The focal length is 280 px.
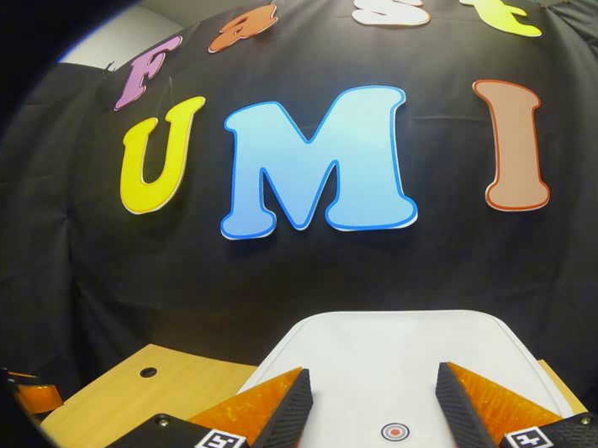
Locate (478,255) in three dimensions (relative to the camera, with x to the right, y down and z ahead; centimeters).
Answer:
(29.7, 5.3, 37.2)

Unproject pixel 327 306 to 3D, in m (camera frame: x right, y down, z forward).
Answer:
(0.048, 0.167, 0.459)

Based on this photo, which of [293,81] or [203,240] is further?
[203,240]

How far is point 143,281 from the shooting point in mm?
621

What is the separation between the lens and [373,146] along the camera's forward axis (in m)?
0.402

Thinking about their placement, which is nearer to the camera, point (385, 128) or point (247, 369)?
point (385, 128)

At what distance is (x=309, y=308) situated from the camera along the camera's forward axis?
471 mm

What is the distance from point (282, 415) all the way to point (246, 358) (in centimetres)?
54.3

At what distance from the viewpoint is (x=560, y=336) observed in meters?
0.301

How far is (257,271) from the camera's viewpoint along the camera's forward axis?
1.626 feet

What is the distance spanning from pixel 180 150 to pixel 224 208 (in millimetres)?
205

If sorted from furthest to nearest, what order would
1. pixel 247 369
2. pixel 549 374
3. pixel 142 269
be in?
pixel 142 269 > pixel 247 369 > pixel 549 374

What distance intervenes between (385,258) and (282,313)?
232 mm

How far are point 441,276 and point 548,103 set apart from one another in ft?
1.546

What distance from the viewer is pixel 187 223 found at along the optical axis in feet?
1.795

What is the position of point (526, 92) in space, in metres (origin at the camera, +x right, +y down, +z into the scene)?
(0.392, -0.323, 0.316)

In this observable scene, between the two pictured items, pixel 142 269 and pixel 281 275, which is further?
pixel 142 269

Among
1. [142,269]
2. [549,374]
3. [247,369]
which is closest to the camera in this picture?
[549,374]

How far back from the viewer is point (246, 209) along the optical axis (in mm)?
481

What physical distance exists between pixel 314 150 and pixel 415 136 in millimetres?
167

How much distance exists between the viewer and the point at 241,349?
0.547 meters

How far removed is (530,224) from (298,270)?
431mm
